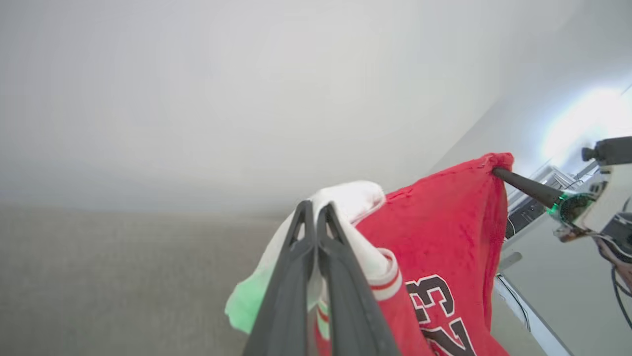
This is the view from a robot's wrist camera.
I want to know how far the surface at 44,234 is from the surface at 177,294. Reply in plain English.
Roughly 128mm.

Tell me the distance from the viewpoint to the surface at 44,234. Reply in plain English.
Somewhere near 203mm.

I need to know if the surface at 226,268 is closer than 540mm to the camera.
yes

